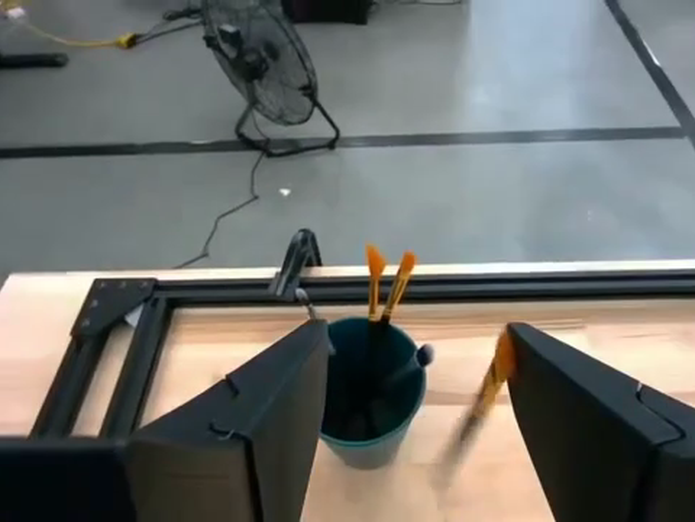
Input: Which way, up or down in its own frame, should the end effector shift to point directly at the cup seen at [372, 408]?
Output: down
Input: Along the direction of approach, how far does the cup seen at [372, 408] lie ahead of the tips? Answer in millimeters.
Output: 179 millimeters
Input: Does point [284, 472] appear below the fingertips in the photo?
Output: yes
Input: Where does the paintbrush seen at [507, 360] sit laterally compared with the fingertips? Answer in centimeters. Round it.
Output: right 2 centimeters
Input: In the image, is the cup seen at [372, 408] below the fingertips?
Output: yes
